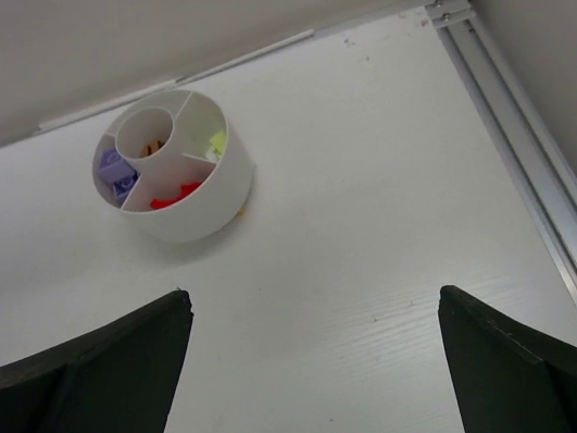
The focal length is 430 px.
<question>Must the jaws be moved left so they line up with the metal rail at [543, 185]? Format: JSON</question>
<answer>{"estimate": false}</answer>
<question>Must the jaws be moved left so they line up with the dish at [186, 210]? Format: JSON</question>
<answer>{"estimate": true}</answer>
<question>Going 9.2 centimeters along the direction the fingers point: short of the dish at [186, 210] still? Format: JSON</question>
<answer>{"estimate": true}</answer>
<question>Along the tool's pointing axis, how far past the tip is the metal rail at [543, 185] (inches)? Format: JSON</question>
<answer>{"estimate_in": 9.8}</answer>
